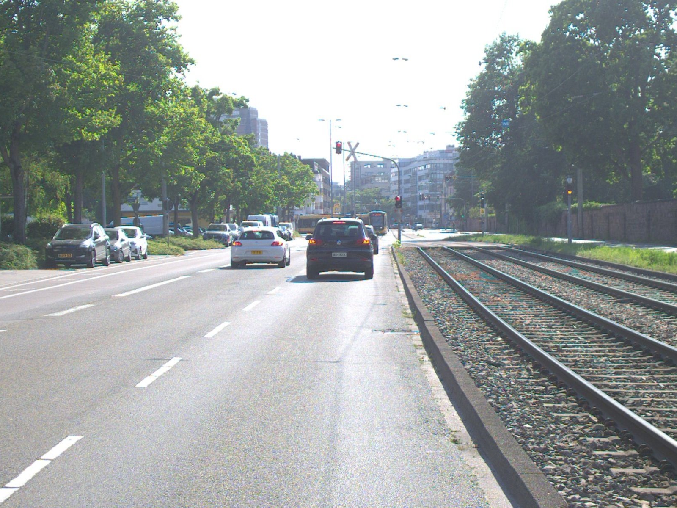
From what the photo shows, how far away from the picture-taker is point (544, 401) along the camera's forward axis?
12232mm

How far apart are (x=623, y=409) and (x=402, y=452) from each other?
1.99 m

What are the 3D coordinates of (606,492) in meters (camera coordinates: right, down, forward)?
(1.53, 1.35, 8.31)

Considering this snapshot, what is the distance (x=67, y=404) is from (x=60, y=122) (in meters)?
47.4

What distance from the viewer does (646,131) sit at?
240ft

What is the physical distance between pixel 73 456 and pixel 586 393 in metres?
5.20

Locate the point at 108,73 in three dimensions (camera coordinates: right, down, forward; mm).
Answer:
(-9465, -7418, 59672)

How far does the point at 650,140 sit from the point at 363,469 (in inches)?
2868

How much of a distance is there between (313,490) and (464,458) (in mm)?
1619

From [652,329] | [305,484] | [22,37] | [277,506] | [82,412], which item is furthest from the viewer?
[22,37]

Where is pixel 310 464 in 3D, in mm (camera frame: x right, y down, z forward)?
(-182, 1352, 9382)

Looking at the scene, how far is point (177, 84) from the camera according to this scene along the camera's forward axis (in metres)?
69.1

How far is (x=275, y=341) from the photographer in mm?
18853

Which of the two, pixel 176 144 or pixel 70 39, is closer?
pixel 70 39

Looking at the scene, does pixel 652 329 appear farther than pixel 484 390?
Yes

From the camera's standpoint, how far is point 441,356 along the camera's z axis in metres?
17.4

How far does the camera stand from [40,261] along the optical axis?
53320mm

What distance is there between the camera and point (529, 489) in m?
8.23

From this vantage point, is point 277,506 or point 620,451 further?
point 620,451

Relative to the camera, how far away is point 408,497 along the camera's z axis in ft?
27.0

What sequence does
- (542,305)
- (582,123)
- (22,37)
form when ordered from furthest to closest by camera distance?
1. (582,123)
2. (22,37)
3. (542,305)

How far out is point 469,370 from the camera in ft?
46.4

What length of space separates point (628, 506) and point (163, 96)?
6261cm
